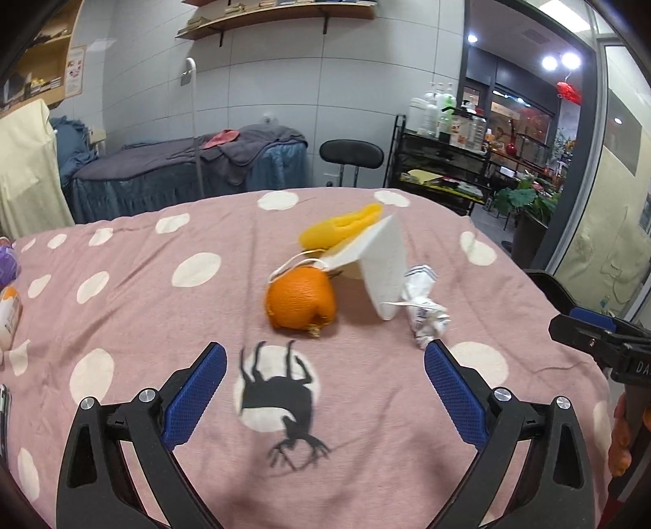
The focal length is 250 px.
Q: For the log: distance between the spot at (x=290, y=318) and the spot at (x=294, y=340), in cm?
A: 1.9 cm
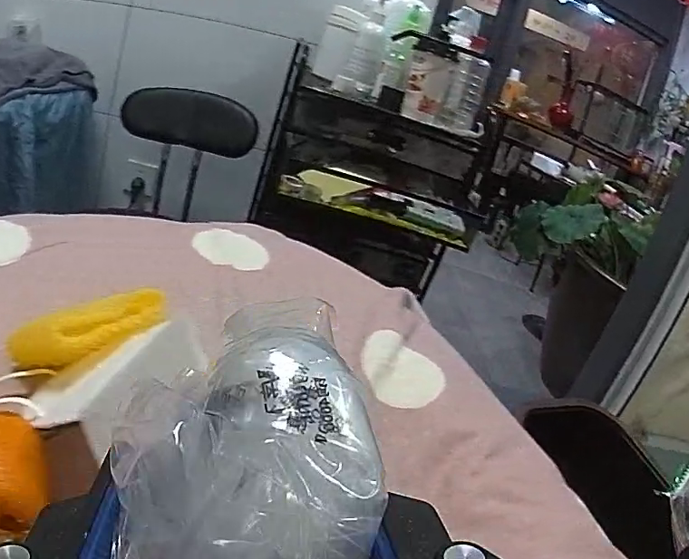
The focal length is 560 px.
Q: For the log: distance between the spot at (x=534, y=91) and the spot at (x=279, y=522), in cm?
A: 478.0 cm
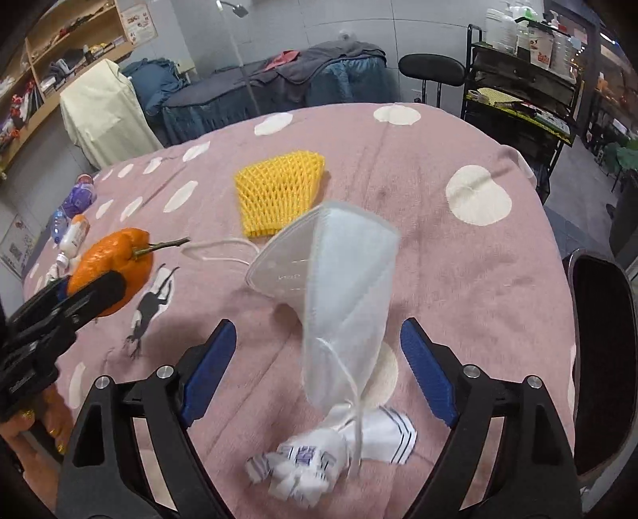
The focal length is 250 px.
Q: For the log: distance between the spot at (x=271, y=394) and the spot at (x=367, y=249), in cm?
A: 11.5 cm
